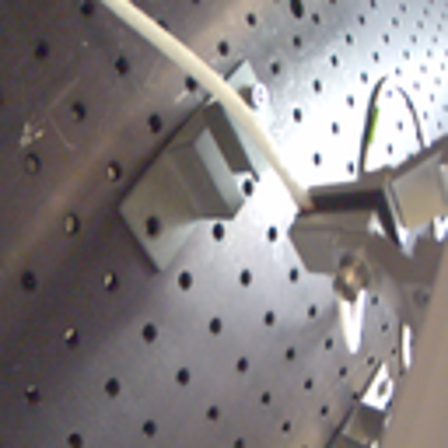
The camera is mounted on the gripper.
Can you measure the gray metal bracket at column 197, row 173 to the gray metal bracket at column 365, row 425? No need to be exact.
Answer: Approximately 0.19 metres.
